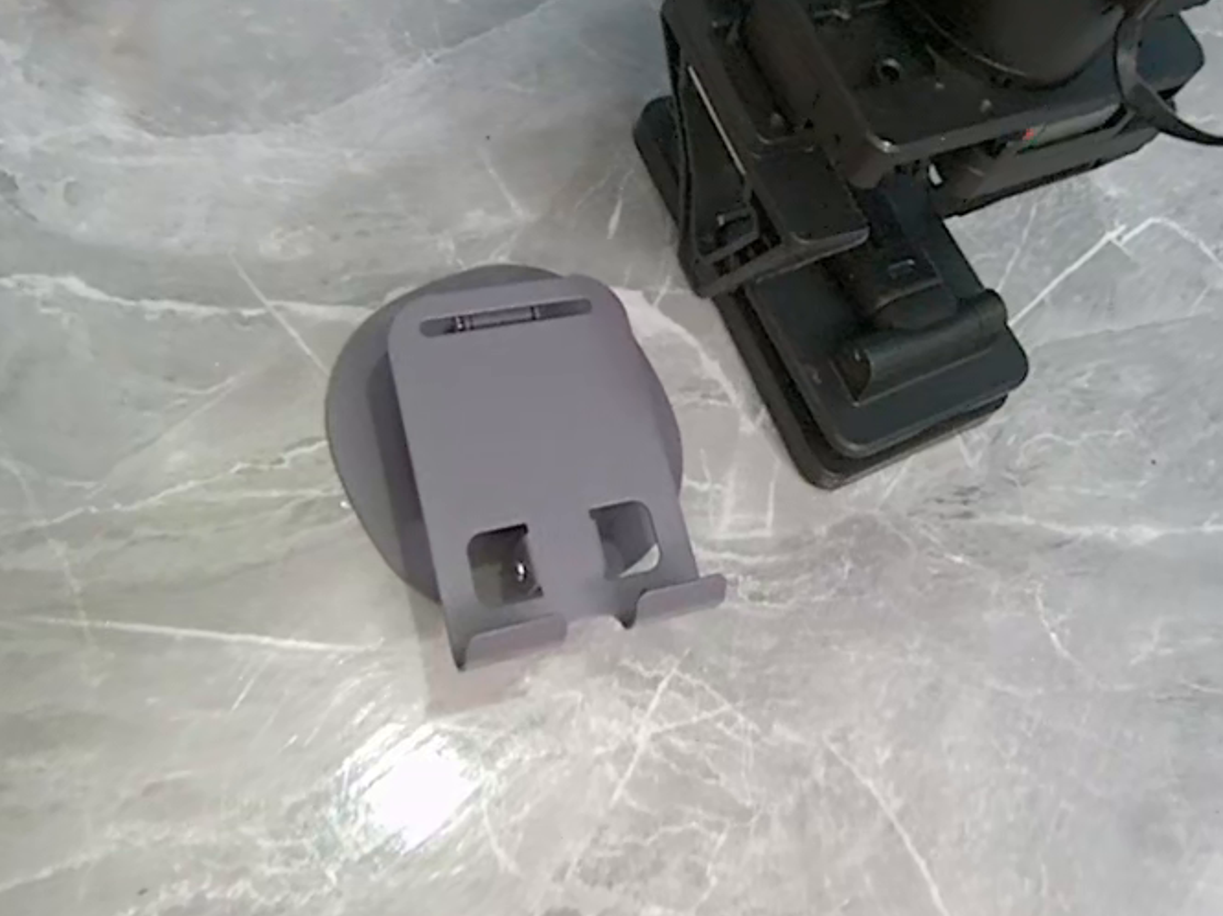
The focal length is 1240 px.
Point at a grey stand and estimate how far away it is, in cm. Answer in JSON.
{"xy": [502, 427], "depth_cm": 27.8}
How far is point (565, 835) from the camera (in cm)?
26.5
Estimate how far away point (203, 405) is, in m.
0.277
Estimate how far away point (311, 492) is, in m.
0.278
